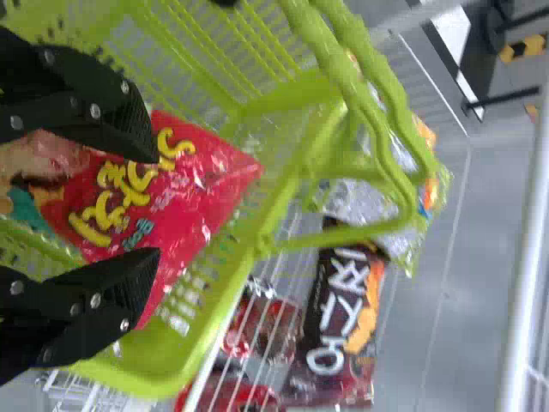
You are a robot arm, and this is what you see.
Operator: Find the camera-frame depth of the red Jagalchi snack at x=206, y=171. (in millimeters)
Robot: 295 mm
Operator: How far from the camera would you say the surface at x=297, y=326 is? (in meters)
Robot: 0.433 m
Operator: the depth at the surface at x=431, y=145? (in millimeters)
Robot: 566 mm
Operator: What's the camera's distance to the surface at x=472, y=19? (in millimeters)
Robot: 2339 mm
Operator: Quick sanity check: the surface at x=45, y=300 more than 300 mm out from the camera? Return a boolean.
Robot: False
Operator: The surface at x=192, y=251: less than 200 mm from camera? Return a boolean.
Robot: False
